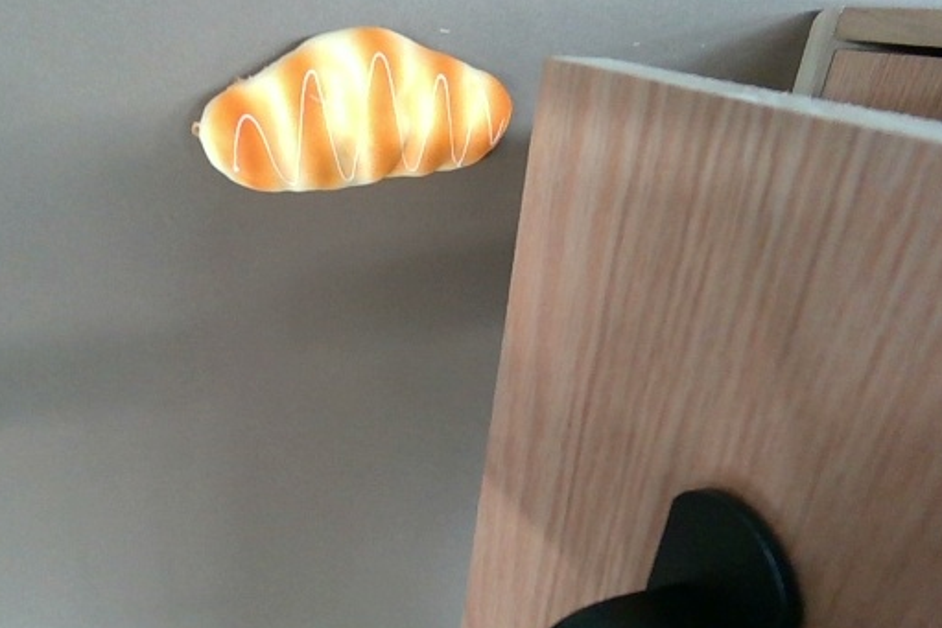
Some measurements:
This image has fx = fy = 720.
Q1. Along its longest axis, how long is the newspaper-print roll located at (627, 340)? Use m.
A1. Not in the image

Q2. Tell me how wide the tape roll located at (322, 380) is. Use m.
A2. Not in this picture

